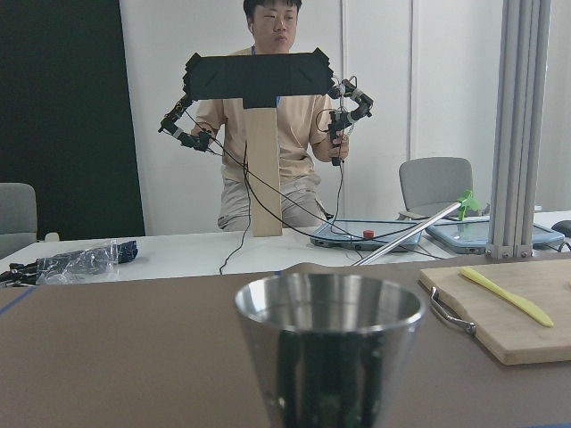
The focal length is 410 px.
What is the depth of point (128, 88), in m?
2.386
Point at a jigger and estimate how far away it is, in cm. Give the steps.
Position in the image: (304, 366)
Opposite edges: (250, 350), (409, 350)
Size in the image = 409 − 250 = 159 px
Actual size ≈ 8.5 cm
Distance = focal length × actual size ÷ size in the image = 410 × 8.5 ÷ 159 = 21.9 cm
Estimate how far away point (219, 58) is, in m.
1.191
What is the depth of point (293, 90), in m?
1.226
